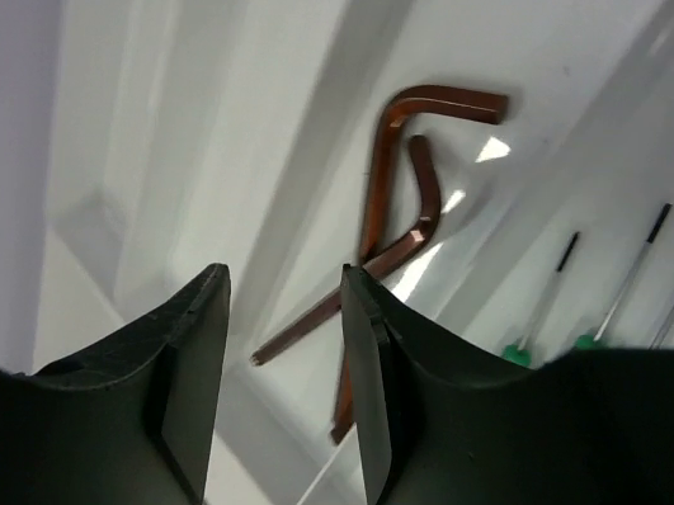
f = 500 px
required lateral move for the brown L-shaped hex key located at (484, 107): right
the brown L-shaped hex key located at (484, 107) distance along gripper axis: 2.1 in
